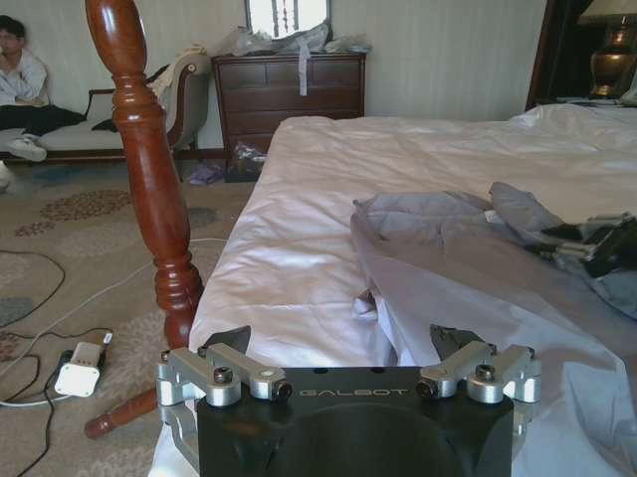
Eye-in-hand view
Who's closer to the camera, the surface at 373,100 or the surface at 430,244?
surface at 430,244

For this image, determine the depth of the surface at 356,18. Use m. Just the number.
3.29

I want to know how far the surface at 430,244 is from the surface at 582,419. Use m. Just the number.
0.37

The surface at 582,419 — depth (m)? Just the number.
0.28

Which one is more distant from the lens: the surface at 12,353 or the surface at 222,87?
surface at 222,87

Estimate depth: the surface at 492,62. Use m. Just the number.
3.48

